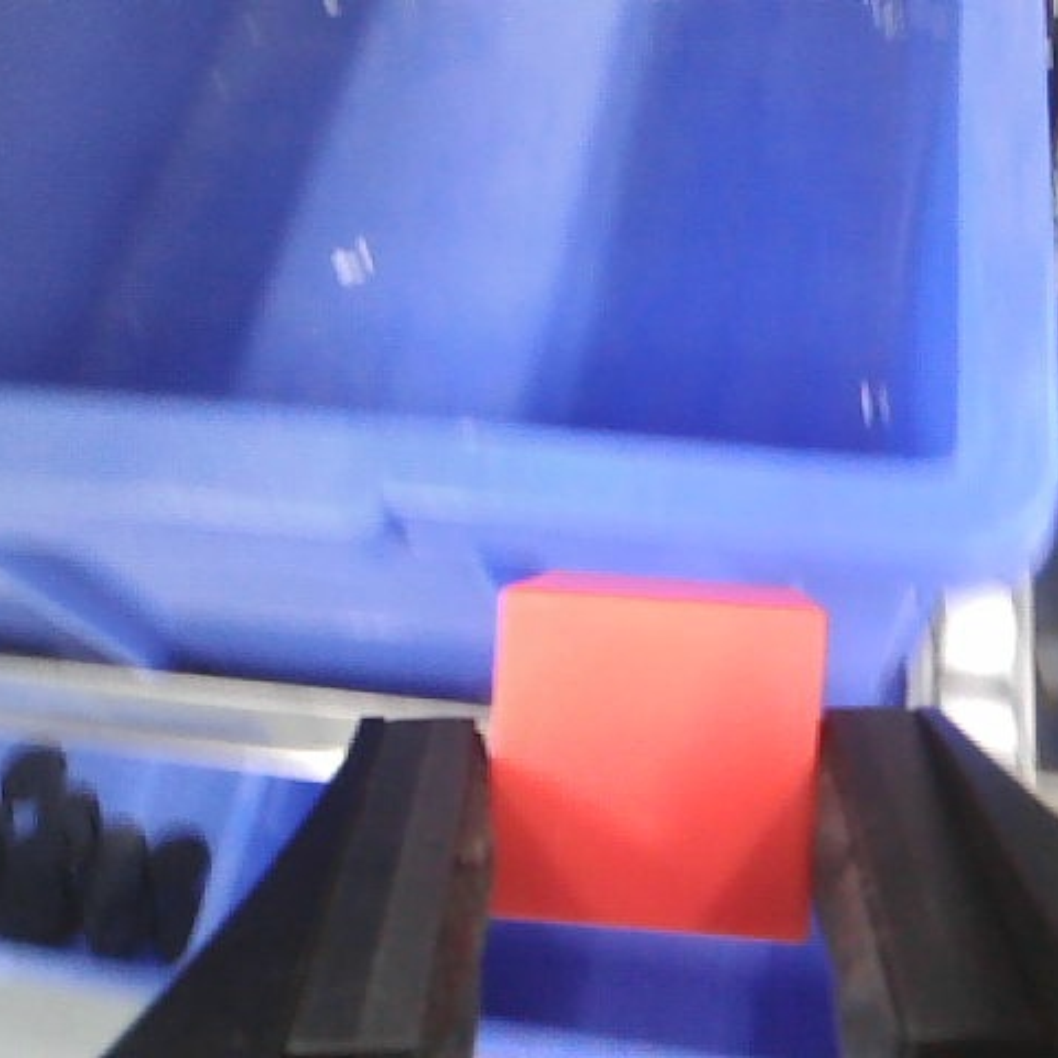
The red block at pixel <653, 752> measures 3 centimetres across.
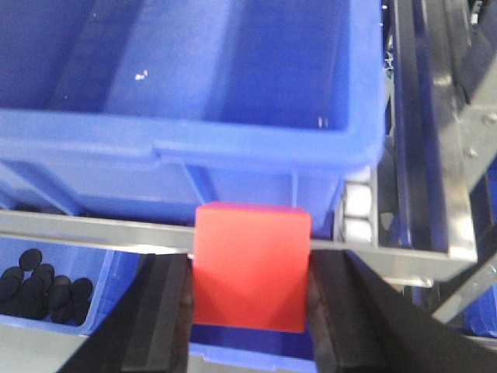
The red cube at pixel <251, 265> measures 3 centimetres across.
